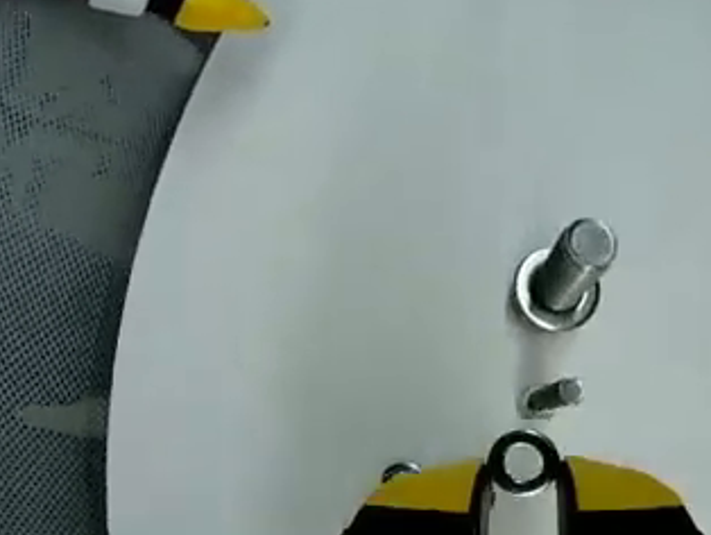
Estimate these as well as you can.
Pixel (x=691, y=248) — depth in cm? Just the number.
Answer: 19.2
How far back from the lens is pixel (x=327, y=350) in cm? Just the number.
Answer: 21.0
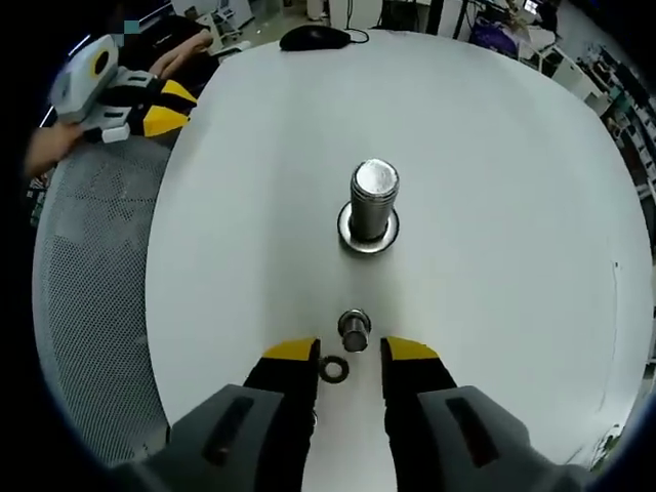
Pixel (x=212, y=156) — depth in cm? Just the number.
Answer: 17.3
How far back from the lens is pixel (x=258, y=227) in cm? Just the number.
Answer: 14.8
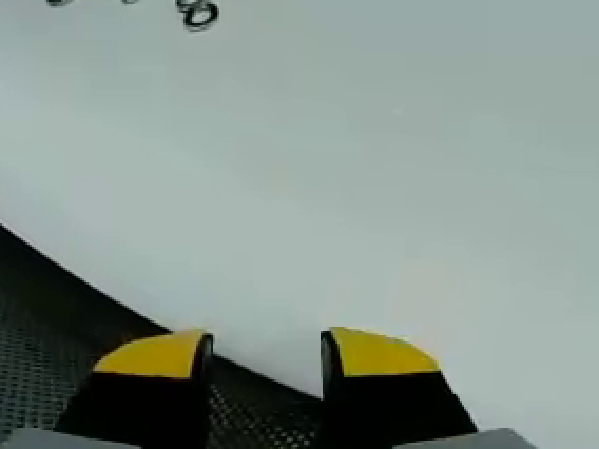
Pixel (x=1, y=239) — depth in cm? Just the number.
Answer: 17.7
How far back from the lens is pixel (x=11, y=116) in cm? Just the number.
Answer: 20.5
